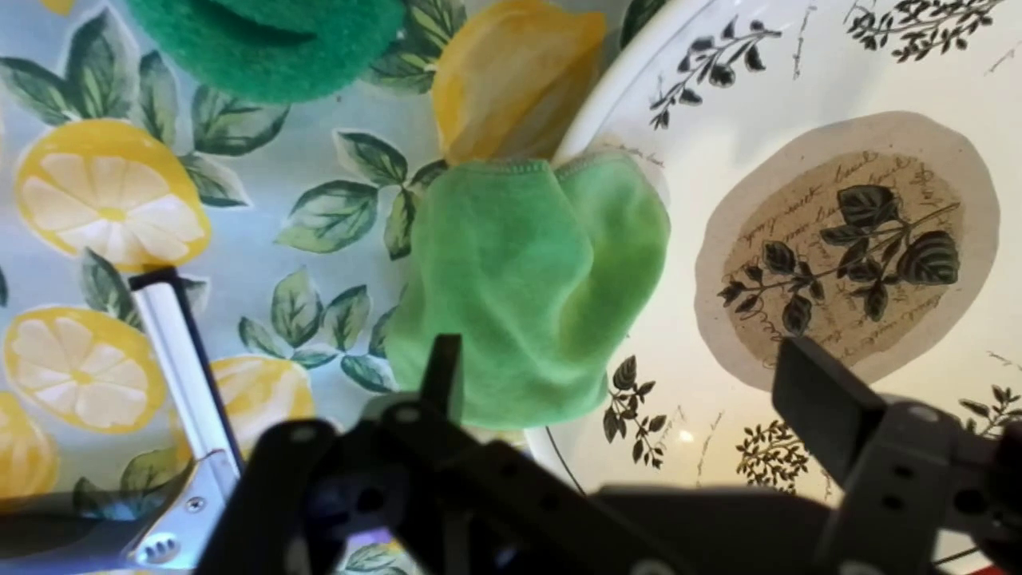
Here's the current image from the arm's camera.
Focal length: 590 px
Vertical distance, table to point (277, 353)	0.0 in
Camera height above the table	10.4 in
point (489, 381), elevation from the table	3.2 in
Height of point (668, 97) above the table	1.1 in
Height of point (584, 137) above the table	2.7 in
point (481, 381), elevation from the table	3.2 in
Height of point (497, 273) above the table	3.3 in
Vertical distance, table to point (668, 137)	0.7 in
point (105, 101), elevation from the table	0.0 in
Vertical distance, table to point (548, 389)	3.5 in
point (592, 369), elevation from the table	3.5 in
